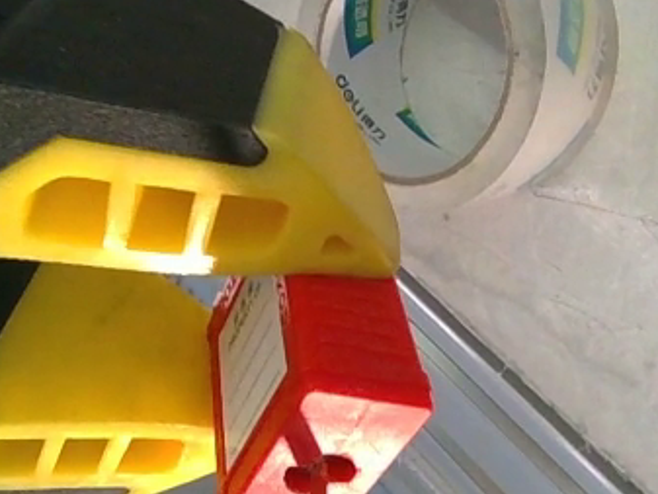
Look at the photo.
distance from camera to the surface at (412, 469) ... 34.5 cm
distance camera to the surface at (524, 235) ... 28.8 cm
the surface at (391, 350) → the surface at (596, 362) length ... 19.1 cm
the surface at (524, 235)–the surface at (371, 395) distance ... 19.9 cm
